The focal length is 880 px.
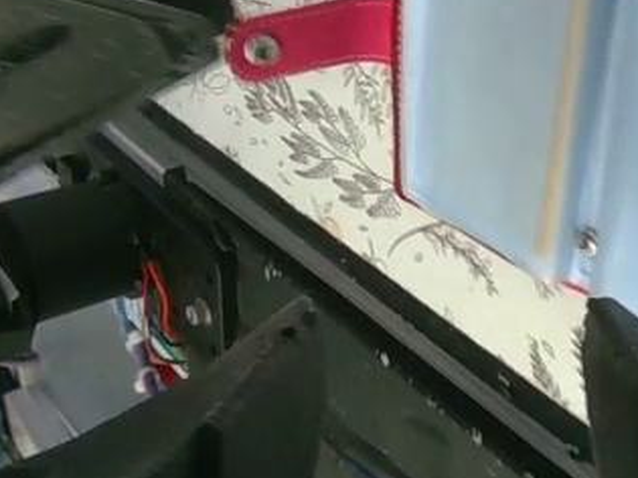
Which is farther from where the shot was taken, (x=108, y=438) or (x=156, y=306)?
(x=156, y=306)

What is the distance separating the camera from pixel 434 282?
0.923ft

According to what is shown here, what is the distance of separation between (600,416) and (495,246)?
0.112 m

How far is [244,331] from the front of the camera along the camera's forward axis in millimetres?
414

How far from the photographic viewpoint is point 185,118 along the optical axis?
1.335ft

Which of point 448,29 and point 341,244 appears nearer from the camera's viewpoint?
point 448,29

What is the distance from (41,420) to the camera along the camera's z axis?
0.774 m

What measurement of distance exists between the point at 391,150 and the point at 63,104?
0.336 ft

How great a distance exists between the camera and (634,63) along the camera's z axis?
0.181 metres

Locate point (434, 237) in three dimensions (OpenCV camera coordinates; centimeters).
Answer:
(3.7, 0.0, 27.5)

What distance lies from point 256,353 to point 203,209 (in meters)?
0.302

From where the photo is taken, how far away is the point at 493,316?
261 millimetres

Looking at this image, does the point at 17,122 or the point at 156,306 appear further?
the point at 156,306

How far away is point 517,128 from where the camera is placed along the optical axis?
21.4 centimetres

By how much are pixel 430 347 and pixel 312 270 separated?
0.236ft

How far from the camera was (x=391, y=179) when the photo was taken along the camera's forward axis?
286 millimetres

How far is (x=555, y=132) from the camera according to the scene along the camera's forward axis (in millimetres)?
203

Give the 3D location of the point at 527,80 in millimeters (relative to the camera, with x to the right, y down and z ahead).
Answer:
(50, -38, 206)

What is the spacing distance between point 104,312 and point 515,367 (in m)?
0.378

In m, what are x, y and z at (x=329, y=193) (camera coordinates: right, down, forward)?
(0.005, -0.017, 0.321)

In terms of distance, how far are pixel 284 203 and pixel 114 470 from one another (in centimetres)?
27.6

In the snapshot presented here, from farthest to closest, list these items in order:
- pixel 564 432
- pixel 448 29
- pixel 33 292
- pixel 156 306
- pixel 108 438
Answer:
pixel 156 306 → pixel 33 292 → pixel 564 432 → pixel 448 29 → pixel 108 438

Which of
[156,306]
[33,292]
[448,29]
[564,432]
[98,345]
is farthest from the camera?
[98,345]
